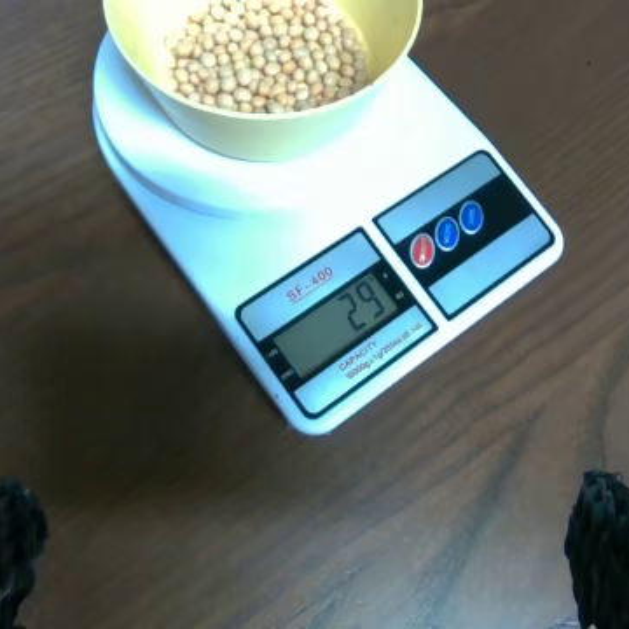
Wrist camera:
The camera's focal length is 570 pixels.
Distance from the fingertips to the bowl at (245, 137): 6.0 in.
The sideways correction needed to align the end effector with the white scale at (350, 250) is 0.7 in to the right.
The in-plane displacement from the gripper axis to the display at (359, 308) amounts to 0.8 in to the right and 1.2 in down.
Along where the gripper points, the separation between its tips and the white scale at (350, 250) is 6.3 in.
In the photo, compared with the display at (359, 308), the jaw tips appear lower.
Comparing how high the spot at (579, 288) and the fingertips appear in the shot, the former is higher.
